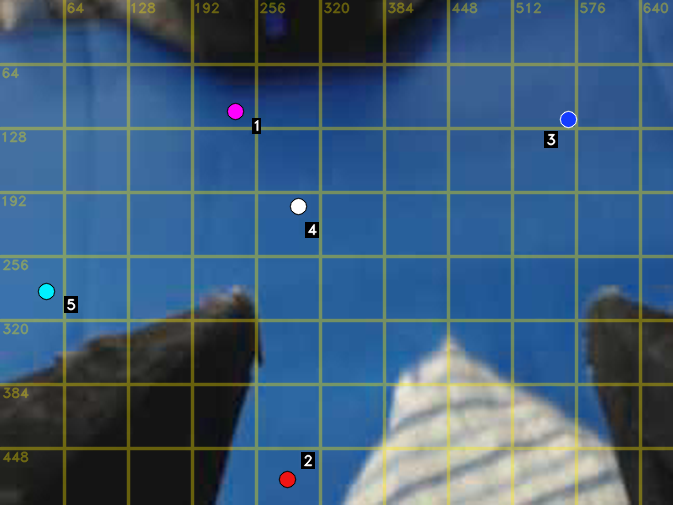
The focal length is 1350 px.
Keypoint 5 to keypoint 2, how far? about 0.150 m
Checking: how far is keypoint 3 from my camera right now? about 0.633 m
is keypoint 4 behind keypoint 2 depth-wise yes
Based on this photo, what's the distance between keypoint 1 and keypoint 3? about 0.161 m
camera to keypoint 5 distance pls about 0.588 m
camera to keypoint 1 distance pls about 0.662 m
